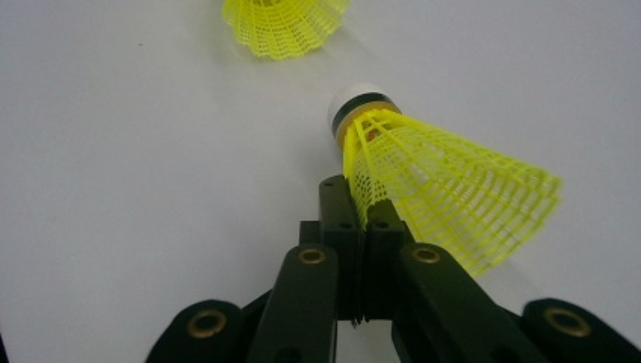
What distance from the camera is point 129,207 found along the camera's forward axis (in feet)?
0.407

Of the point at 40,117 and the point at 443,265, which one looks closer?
the point at 443,265

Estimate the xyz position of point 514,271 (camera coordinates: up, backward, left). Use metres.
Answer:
(-0.036, -0.130, -0.078)

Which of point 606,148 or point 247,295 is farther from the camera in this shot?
point 606,148

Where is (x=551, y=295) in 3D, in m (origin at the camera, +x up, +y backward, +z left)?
(-0.046, -0.131, -0.093)

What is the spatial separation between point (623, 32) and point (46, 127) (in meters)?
0.366

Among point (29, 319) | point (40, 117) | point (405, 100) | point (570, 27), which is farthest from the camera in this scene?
point (570, 27)

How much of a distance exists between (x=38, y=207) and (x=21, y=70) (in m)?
0.076

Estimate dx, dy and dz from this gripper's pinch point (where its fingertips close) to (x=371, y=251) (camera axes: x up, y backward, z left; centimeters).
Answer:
(-1.0, 3.6, -0.3)

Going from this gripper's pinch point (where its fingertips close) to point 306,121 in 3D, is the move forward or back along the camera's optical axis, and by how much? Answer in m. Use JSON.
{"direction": "forward", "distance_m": 0.045}

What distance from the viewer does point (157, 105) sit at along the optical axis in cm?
15.1

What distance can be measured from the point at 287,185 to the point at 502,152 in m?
0.110

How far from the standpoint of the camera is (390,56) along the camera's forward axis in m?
0.192

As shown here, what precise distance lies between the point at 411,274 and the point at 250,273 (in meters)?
0.070

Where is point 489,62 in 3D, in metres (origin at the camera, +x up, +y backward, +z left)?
(0.073, -0.202, -0.105)

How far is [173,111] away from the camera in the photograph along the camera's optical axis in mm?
150

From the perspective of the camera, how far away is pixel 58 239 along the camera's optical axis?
11.5cm

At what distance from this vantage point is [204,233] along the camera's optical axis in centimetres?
12.3

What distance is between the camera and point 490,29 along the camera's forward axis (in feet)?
0.727

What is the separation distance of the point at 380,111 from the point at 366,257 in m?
0.055

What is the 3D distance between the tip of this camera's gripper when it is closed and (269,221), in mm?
34

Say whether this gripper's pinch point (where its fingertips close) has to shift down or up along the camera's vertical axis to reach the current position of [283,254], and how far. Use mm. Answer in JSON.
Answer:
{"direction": "down", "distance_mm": 21}

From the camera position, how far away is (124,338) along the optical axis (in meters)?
0.103

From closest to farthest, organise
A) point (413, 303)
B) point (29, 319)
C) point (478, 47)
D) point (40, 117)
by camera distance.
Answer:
point (413, 303) < point (29, 319) < point (40, 117) < point (478, 47)

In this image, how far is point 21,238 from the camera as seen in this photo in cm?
11.3

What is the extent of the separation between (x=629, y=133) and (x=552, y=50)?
72 millimetres

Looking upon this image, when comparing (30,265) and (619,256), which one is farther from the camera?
(619,256)
